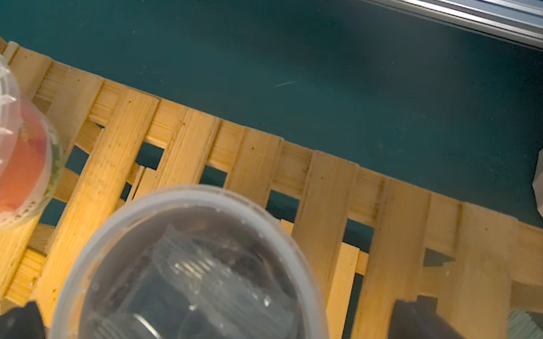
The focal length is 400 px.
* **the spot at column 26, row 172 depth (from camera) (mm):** 141
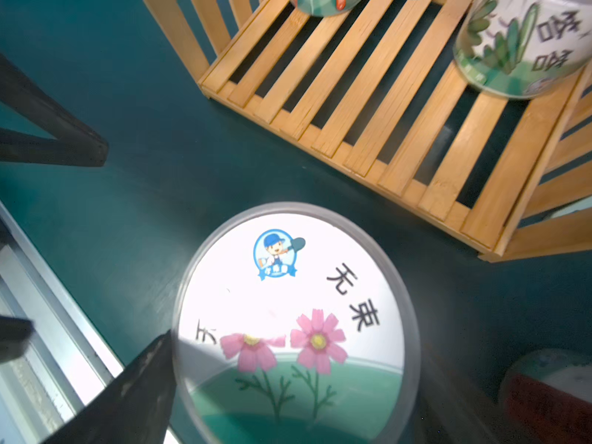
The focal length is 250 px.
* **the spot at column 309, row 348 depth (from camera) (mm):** 83
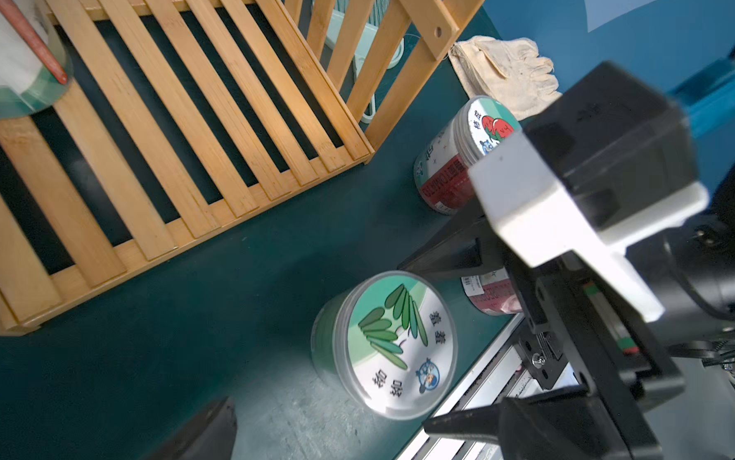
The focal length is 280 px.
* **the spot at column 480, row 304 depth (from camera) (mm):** 296
